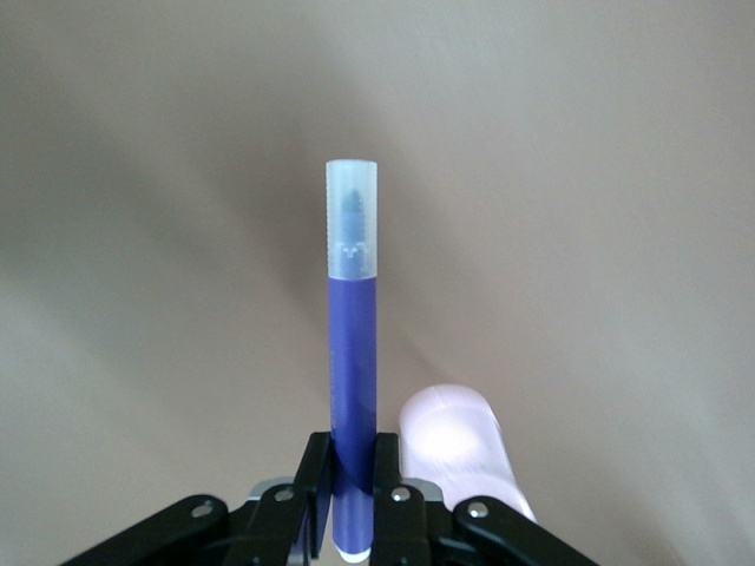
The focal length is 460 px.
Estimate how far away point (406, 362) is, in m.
0.367
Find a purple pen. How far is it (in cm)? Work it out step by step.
Location: (349, 177)
Opposite edges: (330, 361), (375, 361)
Apparent size = 375 - 330 = 45 px
Real size ~ 1.4 cm
Depth = focal length * real size / apparent size = 460 * 1.4 / 45 = 14.3 cm
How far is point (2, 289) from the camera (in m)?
0.337
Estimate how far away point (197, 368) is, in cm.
37.0
